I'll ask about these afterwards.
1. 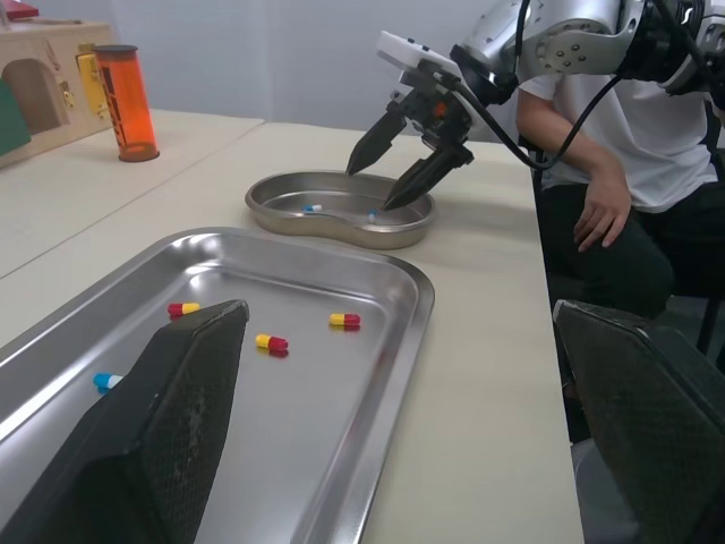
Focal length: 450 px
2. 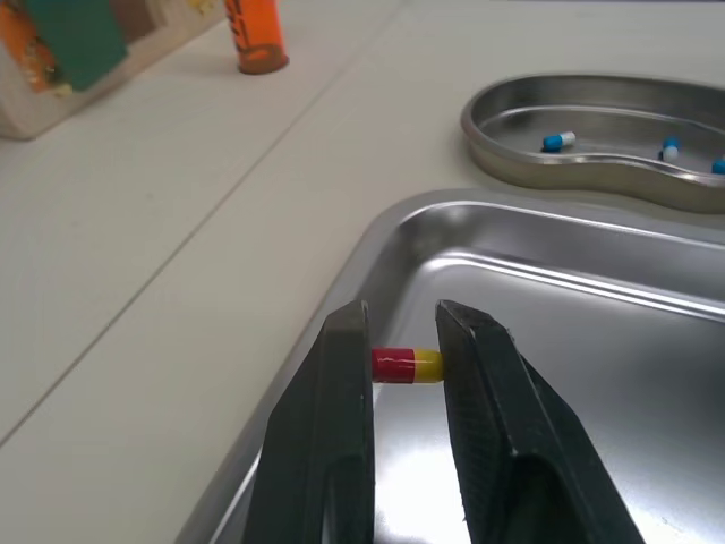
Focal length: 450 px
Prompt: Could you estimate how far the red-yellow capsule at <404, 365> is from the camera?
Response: 8.9 cm.

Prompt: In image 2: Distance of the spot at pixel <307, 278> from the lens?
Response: 21.6 cm.

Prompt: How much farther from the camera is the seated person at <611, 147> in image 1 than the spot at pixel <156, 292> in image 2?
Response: 68.1 cm.

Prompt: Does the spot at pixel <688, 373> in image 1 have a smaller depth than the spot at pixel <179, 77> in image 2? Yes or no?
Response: Yes.

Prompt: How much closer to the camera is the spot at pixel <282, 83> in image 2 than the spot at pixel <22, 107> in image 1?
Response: 13.5 cm.

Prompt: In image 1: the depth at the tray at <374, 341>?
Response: 28.3 cm.

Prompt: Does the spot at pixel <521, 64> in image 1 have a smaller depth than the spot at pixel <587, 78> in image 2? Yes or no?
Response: No.

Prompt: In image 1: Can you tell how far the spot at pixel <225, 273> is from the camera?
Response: 34.0 cm.

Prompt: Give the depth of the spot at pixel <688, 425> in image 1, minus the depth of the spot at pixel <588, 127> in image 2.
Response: -22.4 cm.

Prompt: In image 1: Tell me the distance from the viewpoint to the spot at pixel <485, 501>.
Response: 19.9 cm.

